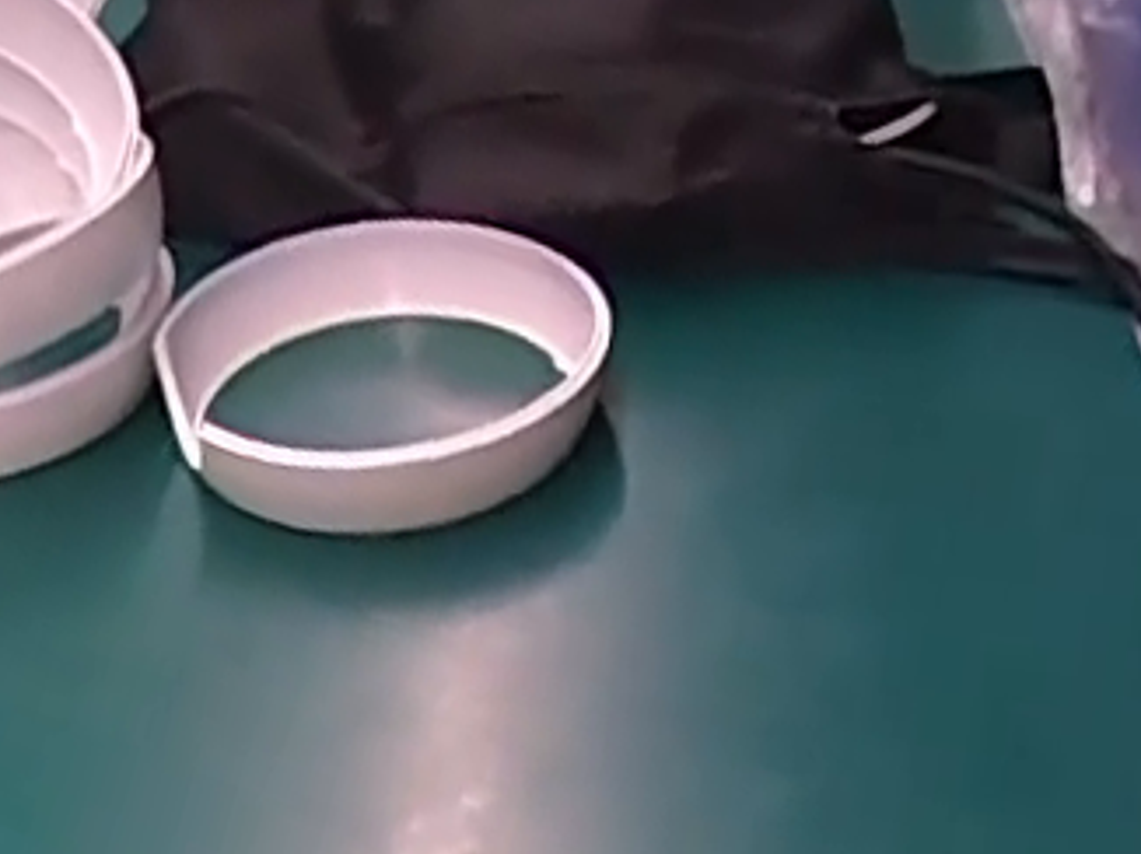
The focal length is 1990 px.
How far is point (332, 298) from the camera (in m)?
0.51
